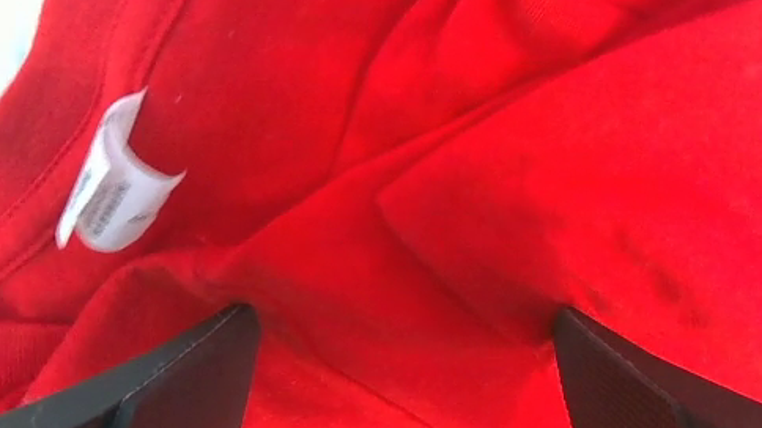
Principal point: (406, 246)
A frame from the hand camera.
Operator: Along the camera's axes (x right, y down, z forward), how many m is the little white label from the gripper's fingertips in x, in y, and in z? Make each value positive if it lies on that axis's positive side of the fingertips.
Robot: (-0.057, -0.029, -0.024)
